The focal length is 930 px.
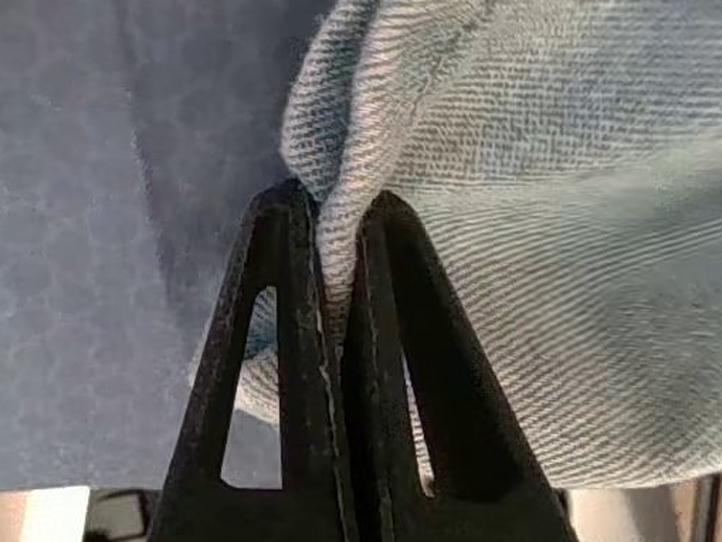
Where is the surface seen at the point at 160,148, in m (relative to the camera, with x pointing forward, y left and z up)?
(0.131, 0.029, 0.018)

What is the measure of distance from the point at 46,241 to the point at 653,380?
10.1 cm

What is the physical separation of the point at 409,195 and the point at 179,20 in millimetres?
44

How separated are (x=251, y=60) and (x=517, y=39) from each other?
0.04m

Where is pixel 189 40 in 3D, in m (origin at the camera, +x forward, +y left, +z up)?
(0.126, 0.024, 0.032)

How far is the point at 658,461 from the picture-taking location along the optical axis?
0.16 m

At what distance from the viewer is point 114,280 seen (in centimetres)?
13.8

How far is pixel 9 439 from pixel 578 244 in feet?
0.33

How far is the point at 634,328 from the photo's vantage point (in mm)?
162

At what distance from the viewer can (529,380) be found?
15.9cm

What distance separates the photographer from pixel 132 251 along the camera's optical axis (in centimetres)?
13.7

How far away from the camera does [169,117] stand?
0.13 metres

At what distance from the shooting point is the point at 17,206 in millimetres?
128

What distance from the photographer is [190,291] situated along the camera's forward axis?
0.476 feet

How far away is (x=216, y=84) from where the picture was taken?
0.13m

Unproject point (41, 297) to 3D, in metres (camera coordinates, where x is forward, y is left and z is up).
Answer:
(0.136, 0.048, -0.004)
